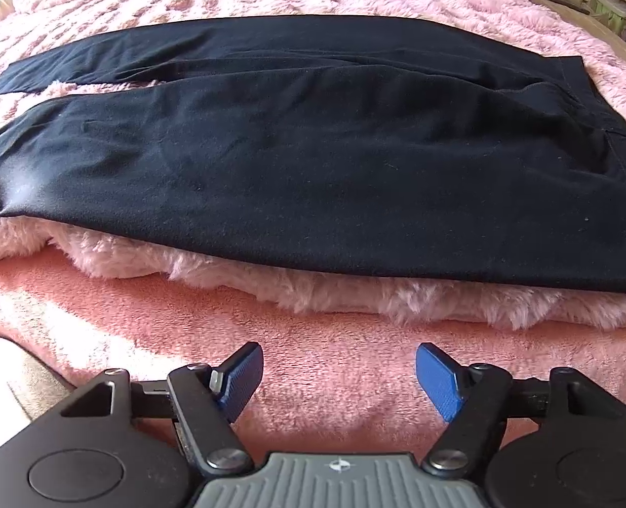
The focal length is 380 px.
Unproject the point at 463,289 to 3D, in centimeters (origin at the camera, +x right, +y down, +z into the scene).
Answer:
(8.7, 2.1, 20.9)

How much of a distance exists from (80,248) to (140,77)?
242 millimetres

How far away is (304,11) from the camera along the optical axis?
0.491 m

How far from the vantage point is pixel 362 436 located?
20.0cm

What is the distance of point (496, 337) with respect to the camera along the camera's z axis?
21.5 cm

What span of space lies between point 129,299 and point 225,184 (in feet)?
0.342

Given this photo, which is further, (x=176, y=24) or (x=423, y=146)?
(x=176, y=24)

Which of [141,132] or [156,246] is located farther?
[141,132]

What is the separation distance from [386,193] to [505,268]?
8.8 cm

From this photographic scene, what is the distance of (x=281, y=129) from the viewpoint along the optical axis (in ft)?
0.925

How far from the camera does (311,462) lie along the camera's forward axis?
0.063m

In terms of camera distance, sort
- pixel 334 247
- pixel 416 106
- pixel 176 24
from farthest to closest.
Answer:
pixel 176 24 > pixel 416 106 > pixel 334 247

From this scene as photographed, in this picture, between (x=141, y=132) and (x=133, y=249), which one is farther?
(x=141, y=132)

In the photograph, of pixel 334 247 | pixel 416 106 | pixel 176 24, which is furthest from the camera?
pixel 176 24

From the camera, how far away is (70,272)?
0.255m

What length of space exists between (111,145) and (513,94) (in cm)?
37.1

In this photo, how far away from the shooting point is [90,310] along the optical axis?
23.8 cm

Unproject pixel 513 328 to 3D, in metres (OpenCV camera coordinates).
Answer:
(0.125, 0.047, 0.211)

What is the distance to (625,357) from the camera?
7.48 inches

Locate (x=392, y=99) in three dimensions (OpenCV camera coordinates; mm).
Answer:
(63, -126, 287)

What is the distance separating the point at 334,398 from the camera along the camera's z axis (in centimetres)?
20.6

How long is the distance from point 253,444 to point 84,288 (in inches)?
6.57

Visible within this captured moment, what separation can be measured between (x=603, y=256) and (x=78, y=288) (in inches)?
14.88
